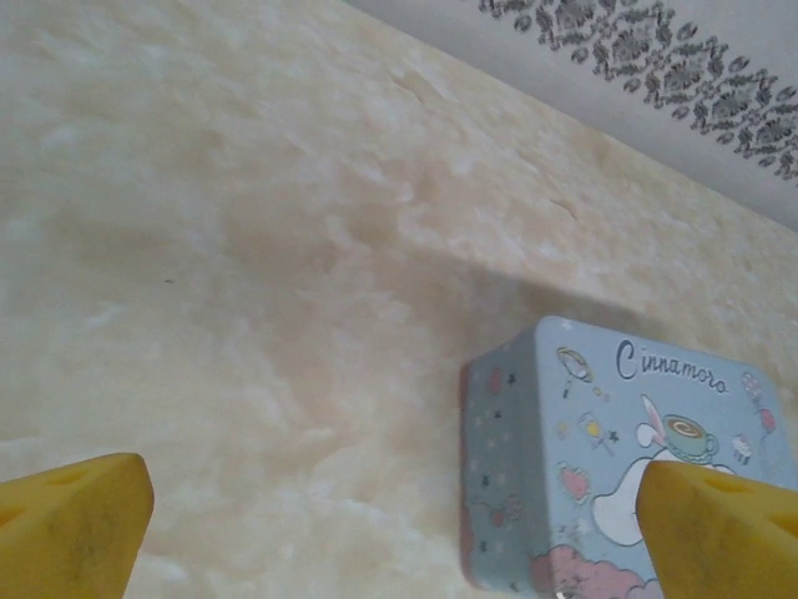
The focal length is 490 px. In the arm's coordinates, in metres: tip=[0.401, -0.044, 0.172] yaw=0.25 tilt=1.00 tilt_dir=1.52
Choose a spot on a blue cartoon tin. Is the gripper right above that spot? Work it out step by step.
Blue cartoon tin: at (575, 404)
Spot straight below the gripper: (247, 523)
Gap right in the picture ≈ 0.128 m
Gap up in the picture ≈ 0.051 m
Picture right, in the arm's axes = (cos(yaw), sin(yaw)) = (cos(0.25), sin(0.25)) = (0.969, 0.247)
Picture up, in the arm's axes = (-sin(yaw), cos(yaw)) = (-0.247, 0.969)
Move = gap right × picture right + gap up × picture up = 0.128 × (0.969, 0.247) + 0.051 × (-0.247, 0.969) = (0.111, 0.081) m
New position = tip + move = (0.401, -0.044) + (0.111, 0.081) = (0.512, 0.037) m
Length of the move = √(0.111² + 0.081²) = 0.137 m
Lined up (within 0.02 m)? 0.137 ≥ 0.02, so no
